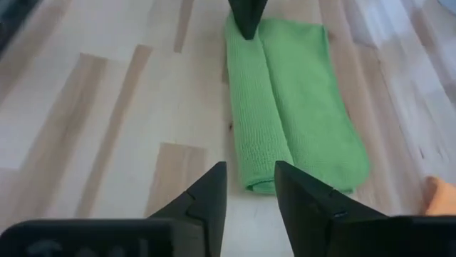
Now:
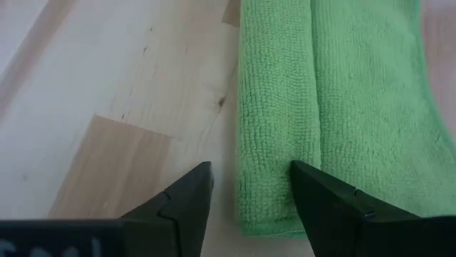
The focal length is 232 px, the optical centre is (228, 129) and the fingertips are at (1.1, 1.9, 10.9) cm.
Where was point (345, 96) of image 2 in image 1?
[294, 114]
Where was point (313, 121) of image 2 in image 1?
[279, 130]
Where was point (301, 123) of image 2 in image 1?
[272, 131]
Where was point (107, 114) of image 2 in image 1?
[169, 142]
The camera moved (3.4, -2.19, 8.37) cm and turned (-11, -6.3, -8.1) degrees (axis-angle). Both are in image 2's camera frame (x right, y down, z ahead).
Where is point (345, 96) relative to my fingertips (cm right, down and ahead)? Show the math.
Same point in image 1: (294, 114)
Lens distortion: small, but the point shifts too little to triangulate reliably
Depth ≈ 12.1 cm
Right of the camera = (x - centre x) · depth / focal length = (345 - 228) · 12.1 / 232 = 6.1 cm
Down from the camera = (y - centre y) · depth / focal length = (96 - 129) · 12.1 / 232 = -1.7 cm
Offset = (right, down, depth) - fingertips = (6.1, -1.7, 12.1) - (1.1, 1.9, 10.9) = (5.0, -3.6, 1.2) cm
Between the fingers? no
